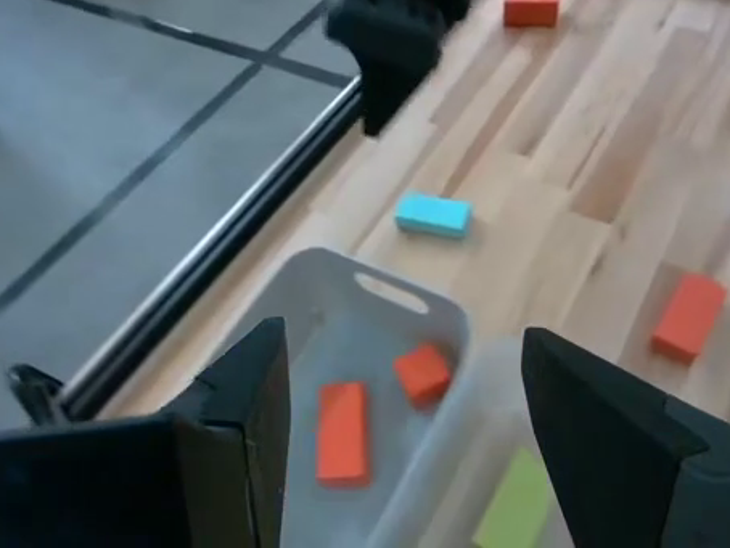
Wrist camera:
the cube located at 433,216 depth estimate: 44.3 cm
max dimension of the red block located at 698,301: 6.4 cm
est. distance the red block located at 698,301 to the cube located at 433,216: 20.8 cm
